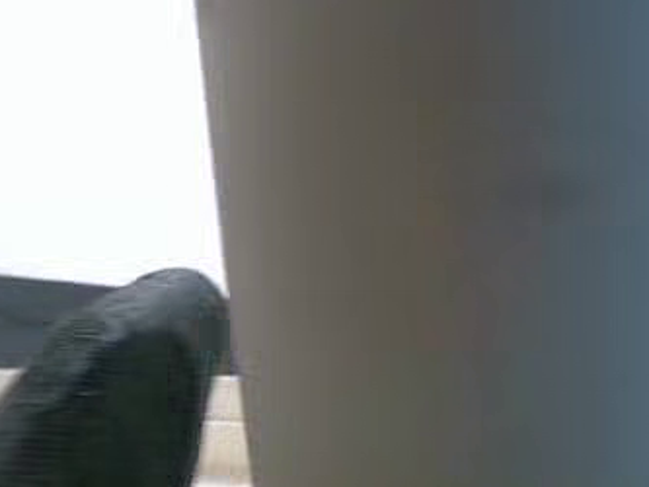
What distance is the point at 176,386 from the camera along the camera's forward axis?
0.082m

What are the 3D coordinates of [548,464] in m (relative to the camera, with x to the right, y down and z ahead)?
(0.017, 0.016, 0.058)

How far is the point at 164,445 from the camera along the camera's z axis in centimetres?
7.9

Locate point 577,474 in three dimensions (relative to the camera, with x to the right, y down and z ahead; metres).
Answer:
(0.019, 0.017, 0.058)

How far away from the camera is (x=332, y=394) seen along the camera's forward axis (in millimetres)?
63

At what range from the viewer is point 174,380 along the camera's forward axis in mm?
82

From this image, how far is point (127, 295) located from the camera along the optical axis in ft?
0.291

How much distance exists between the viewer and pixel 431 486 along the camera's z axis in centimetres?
6.2

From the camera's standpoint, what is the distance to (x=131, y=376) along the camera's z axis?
7.6cm

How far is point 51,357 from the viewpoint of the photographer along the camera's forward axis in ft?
0.252

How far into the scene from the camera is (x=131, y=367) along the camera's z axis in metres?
0.077

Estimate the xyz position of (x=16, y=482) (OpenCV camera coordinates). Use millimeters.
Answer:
(-23, 18, 64)
